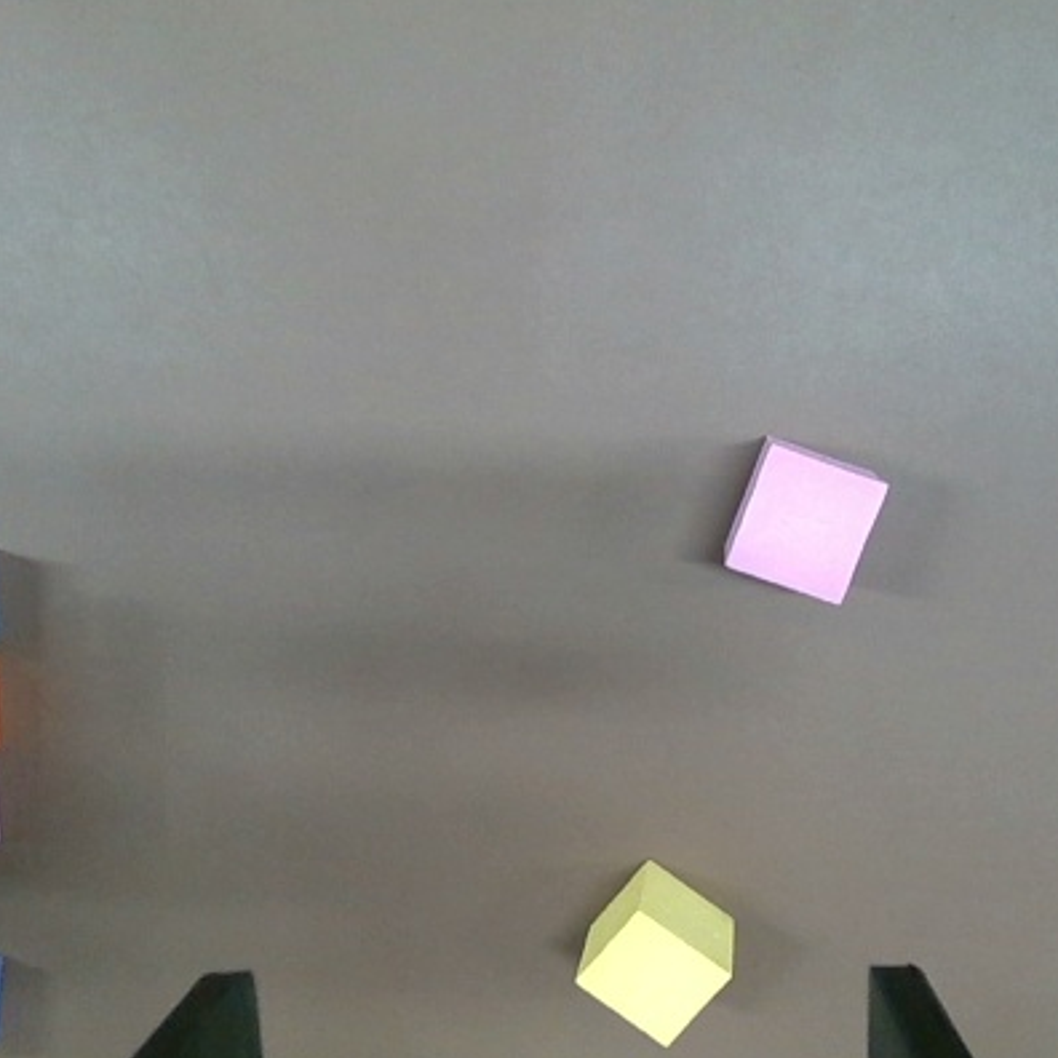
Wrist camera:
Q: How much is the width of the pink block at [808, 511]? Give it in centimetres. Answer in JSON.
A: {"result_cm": 5.9}
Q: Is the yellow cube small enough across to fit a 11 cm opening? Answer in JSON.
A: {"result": true}
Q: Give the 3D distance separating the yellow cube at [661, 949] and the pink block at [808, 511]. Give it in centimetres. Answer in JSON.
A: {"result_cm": 24.7}
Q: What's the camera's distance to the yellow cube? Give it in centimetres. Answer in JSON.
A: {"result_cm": 55.3}
